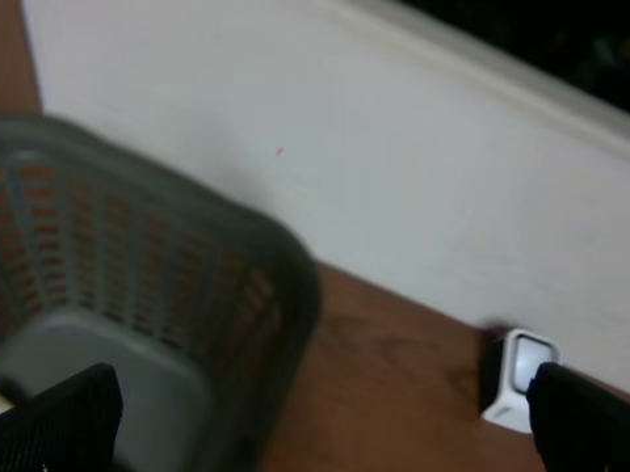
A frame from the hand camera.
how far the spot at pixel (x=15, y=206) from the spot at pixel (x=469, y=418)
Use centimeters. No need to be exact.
Around 60 centimeters
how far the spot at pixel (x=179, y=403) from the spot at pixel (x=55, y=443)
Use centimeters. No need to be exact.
Around 43 centimeters
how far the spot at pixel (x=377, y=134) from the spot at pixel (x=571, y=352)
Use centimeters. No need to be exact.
Around 49 centimeters
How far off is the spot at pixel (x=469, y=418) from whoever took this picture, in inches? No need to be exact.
Around 23 inches
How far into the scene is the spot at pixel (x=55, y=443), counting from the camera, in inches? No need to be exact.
Around 3 inches
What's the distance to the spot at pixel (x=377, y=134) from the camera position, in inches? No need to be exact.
Around 20 inches
